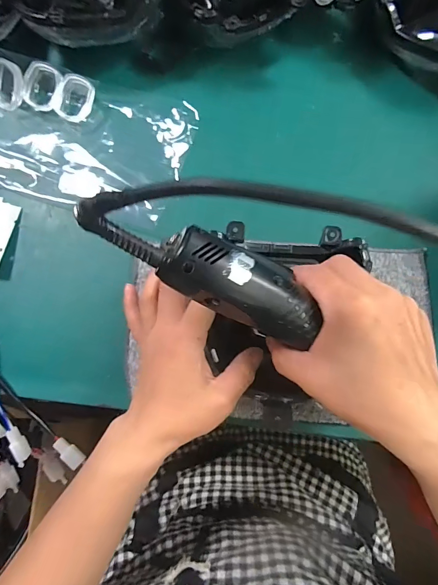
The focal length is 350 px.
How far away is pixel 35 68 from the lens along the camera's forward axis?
1.161 ft

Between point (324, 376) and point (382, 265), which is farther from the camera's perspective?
point (382, 265)

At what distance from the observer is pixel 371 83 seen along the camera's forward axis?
367mm

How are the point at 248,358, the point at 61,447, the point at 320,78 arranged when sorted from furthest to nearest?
1. the point at 320,78
2. the point at 61,447
3. the point at 248,358

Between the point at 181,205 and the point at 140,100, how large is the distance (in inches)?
4.93

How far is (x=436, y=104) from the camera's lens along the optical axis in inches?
14.34

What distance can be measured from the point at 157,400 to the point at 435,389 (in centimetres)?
16.7

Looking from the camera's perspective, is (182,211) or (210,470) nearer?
(182,211)

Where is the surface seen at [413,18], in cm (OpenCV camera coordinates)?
(19.3, -27.2, 35.2)

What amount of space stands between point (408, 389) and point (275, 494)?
288 millimetres

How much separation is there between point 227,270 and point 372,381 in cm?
9.6

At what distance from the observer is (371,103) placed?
365mm

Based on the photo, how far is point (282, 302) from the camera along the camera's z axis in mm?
202

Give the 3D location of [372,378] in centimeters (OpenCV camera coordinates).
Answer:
(8.0, 4.5, 18.2)

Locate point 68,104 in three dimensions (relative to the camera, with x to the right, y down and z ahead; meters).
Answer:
(-0.151, -0.188, 0.361)

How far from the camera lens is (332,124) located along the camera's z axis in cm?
36.3

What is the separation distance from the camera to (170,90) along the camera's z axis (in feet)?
1.213

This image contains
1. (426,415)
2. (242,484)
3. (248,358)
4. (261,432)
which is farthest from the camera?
(261,432)

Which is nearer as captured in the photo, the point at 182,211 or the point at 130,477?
the point at 130,477

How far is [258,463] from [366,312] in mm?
331

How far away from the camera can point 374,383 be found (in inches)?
7.15

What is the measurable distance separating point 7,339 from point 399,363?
1.067 feet

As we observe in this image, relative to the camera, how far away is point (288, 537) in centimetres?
30.0
